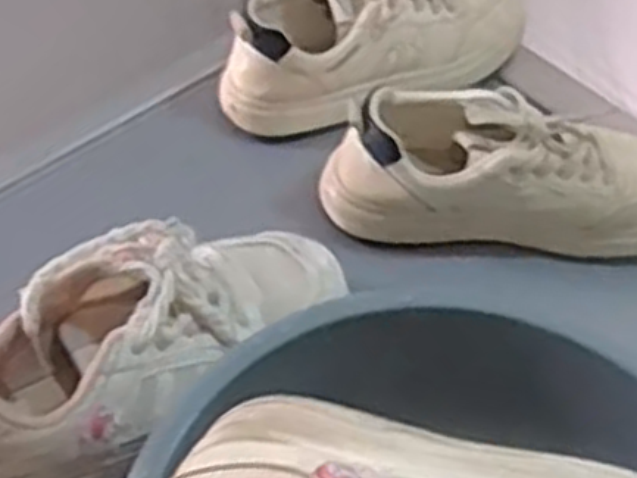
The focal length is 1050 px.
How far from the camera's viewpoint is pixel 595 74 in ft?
4.013

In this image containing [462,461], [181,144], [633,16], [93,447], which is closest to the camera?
[462,461]

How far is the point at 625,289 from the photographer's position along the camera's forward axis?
2.348 feet

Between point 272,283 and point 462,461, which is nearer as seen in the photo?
point 462,461

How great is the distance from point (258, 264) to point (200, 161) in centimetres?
18.9

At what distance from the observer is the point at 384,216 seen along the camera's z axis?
69.5 centimetres

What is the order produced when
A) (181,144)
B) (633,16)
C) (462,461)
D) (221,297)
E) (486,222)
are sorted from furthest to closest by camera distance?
(633,16), (181,144), (486,222), (221,297), (462,461)

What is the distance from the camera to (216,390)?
0.510m

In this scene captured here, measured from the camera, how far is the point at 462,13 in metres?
0.795

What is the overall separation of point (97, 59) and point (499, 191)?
1.319 metres

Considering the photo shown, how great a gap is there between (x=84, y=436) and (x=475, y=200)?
288 millimetres

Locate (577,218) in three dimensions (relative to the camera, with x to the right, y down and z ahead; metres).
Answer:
(0.167, -0.013, 0.687)

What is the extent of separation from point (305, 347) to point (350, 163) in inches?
7.59

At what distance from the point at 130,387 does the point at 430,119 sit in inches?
11.35

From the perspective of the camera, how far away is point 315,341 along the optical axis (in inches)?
20.97

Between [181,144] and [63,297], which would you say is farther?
[181,144]

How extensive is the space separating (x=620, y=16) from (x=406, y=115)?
1.834ft

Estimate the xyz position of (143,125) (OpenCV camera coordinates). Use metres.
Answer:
(-0.131, -0.085, 0.786)

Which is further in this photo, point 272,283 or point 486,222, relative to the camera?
point 486,222

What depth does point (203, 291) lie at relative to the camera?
23.15 inches

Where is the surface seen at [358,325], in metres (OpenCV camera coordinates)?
(0.020, 0.044, 0.538)

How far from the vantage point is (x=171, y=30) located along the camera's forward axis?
5.921ft

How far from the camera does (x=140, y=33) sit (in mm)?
1859
